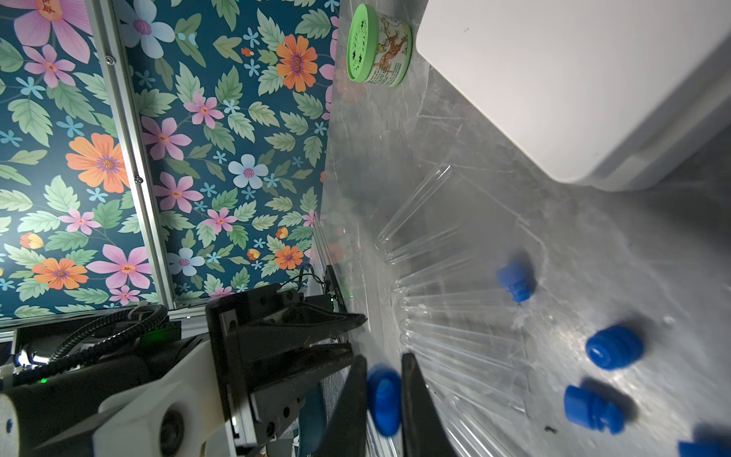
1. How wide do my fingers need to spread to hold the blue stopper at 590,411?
1.5 cm
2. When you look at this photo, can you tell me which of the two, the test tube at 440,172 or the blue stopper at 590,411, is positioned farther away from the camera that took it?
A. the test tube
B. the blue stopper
A
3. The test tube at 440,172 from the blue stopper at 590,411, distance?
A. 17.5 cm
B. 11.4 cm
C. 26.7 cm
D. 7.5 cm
A
